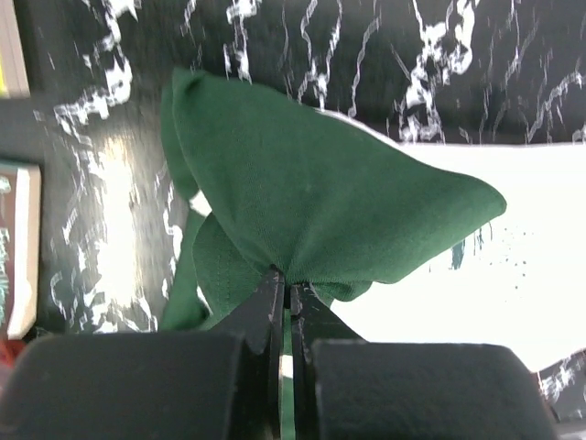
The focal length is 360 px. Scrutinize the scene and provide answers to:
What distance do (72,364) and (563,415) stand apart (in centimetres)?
78.5

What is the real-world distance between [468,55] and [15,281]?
41.7cm

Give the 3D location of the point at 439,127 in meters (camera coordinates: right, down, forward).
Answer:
(0.137, -0.090, 0.337)

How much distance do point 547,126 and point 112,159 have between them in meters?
0.420

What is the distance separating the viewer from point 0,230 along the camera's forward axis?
0.247 meters

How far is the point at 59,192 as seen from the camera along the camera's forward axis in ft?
0.885

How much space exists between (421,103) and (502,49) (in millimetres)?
91

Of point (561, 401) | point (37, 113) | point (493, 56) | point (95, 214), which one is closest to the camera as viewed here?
point (37, 113)

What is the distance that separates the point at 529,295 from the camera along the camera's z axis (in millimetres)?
457

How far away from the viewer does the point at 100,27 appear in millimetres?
241

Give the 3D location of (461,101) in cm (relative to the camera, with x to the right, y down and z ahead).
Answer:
(15.7, -11.5, 33.3)

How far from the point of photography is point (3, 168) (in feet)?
0.784

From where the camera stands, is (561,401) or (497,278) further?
(561,401)

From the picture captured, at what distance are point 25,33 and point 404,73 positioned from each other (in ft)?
0.929

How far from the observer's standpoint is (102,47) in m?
0.245

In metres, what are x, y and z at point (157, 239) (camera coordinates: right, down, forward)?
(-0.116, 0.014, 0.303)

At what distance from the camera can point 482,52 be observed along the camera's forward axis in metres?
0.322

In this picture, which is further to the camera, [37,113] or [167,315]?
[167,315]

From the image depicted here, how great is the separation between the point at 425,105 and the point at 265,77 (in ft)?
0.489

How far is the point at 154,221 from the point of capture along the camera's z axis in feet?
0.974

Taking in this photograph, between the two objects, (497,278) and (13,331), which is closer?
(13,331)

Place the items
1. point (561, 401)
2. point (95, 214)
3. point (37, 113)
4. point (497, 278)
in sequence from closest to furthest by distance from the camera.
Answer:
1. point (37, 113)
2. point (95, 214)
3. point (497, 278)
4. point (561, 401)

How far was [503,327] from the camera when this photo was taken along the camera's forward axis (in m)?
0.466
